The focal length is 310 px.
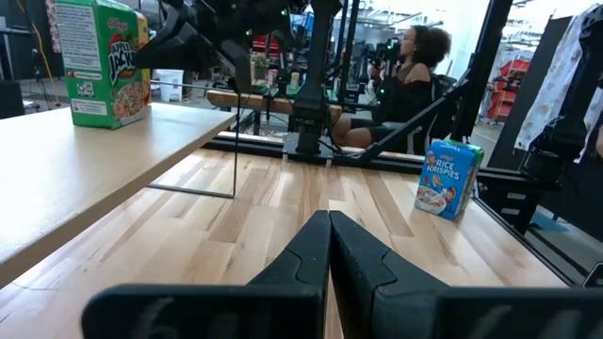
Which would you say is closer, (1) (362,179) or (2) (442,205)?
(2) (442,205)

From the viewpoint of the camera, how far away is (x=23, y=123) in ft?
0.98

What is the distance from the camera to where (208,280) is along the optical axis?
33.7 centimetres

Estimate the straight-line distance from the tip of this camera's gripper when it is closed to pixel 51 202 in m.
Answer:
0.17

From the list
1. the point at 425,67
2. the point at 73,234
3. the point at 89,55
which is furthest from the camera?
the point at 425,67

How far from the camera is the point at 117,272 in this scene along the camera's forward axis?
33.0 cm

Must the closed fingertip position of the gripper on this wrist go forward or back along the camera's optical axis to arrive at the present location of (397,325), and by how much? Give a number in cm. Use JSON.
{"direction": "back", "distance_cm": 6.0}

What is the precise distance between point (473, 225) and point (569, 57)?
10.793 ft

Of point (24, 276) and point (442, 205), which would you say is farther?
point (442, 205)

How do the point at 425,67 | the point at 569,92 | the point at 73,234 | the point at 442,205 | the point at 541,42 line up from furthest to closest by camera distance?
1. the point at 541,42
2. the point at 425,67
3. the point at 569,92
4. the point at 442,205
5. the point at 73,234

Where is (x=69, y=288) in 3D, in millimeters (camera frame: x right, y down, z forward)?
(-234, 117, 301)

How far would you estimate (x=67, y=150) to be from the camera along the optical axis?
0.25 metres

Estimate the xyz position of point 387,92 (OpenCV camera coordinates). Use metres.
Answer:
(0.493, -0.463, 1.782)

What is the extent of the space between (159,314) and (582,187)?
141.72 inches

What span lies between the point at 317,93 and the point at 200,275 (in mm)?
488

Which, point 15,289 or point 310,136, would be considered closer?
point 15,289

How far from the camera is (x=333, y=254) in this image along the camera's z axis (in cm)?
8.7

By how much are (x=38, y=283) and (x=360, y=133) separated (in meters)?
1.72

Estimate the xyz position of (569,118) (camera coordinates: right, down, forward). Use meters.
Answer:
(0.612, -0.124, 0.693)

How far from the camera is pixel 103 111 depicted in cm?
30.9

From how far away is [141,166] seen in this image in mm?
241

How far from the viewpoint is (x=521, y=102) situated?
3324mm

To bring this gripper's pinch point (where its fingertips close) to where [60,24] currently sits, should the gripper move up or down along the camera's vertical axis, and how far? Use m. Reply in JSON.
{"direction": "up", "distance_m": 0.152}

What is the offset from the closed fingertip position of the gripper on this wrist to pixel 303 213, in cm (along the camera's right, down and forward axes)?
(-0.9, 5.0, 40.3)

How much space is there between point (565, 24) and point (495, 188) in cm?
348.0

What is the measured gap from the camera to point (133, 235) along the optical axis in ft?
1.30

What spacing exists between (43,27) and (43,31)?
0.131 ft
